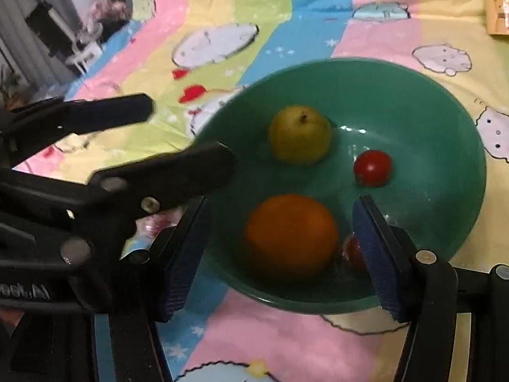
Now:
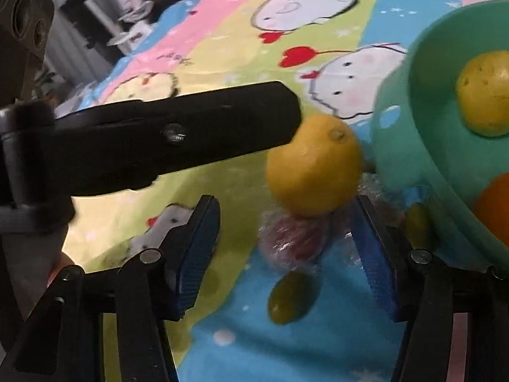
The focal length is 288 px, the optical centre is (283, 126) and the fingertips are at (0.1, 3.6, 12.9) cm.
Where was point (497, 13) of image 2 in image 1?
[313, 72]
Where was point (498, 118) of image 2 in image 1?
[288, 157]
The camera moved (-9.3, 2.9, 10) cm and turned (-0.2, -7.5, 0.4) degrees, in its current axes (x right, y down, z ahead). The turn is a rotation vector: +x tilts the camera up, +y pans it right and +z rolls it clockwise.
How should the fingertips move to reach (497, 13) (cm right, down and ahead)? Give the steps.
In image 1: (313, 72)
Lens distortion: too large to triangulate
Depth by eye ≈ 14.8 cm
Right of the camera ≈ 15.0 cm
Down from the camera ≈ -7.9 cm
From the fingertips = (right, down, depth) - fingertips = (15.0, -7.9, 14.8) - (0.1, 3.6, 12.9) = (14.9, -11.5, 1.9) cm
If I closed now, would that point be between the fingertips? no
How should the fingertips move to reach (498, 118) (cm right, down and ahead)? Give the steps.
In image 1: (288, 157)
Lens distortion: too large to triangulate
Depth by eye ≈ 13.9 cm
Right of the camera ≈ 13.1 cm
Down from the camera ≈ -0.5 cm
From the fingertips = (right, down, depth) - fingertips = (13.1, -0.5, 13.9) - (0.1, 3.6, 12.9) = (13.0, -4.1, 1.0) cm
If I closed now, would that point be between the fingertips? no
